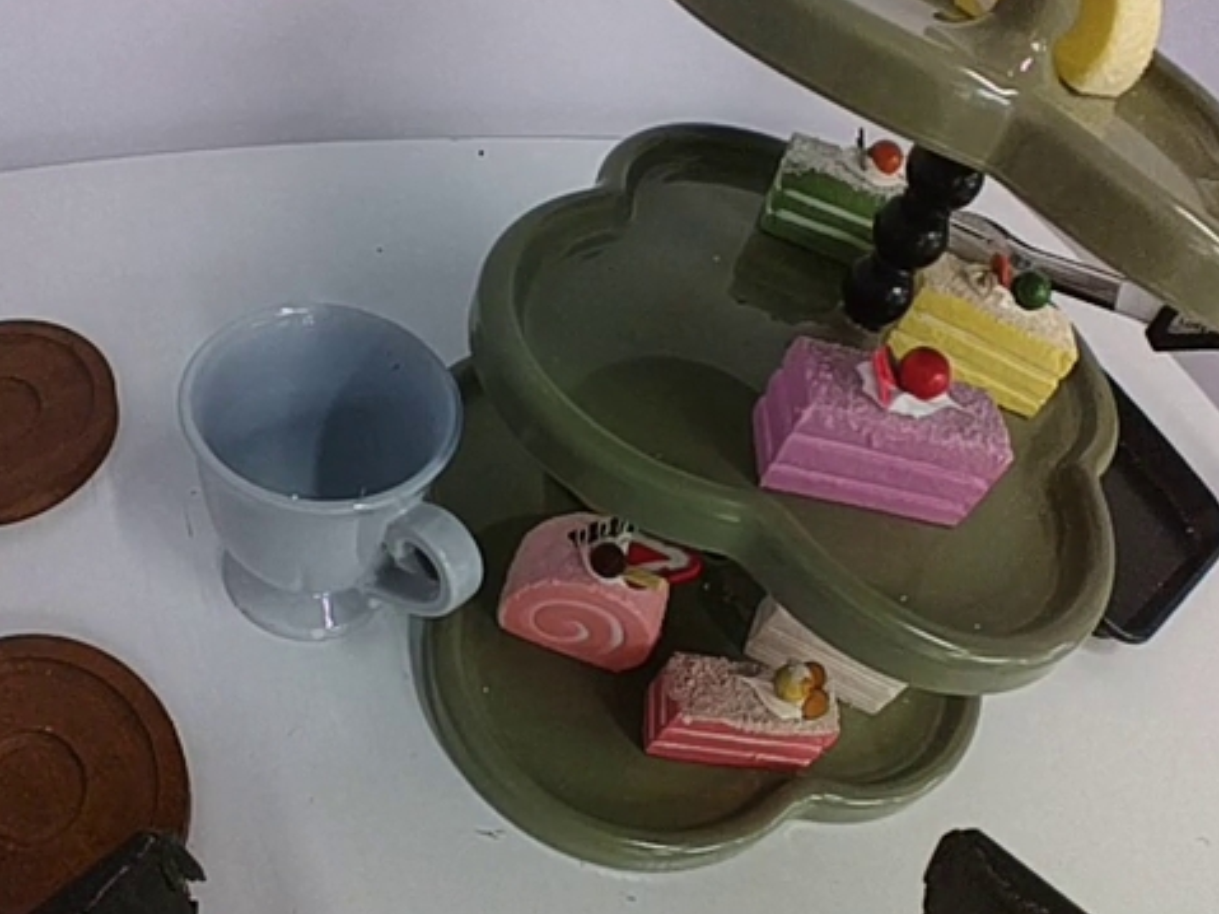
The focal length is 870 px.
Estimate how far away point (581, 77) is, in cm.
59.0
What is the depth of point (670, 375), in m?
0.25
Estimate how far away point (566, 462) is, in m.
0.22
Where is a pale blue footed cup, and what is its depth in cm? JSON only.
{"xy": [316, 462], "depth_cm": 31.0}
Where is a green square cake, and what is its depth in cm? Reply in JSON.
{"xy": [825, 189], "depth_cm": 29.6}
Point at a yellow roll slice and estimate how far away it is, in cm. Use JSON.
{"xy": [1115, 29], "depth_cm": 18.2}
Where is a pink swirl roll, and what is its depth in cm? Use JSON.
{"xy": [584, 589], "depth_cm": 30.1}
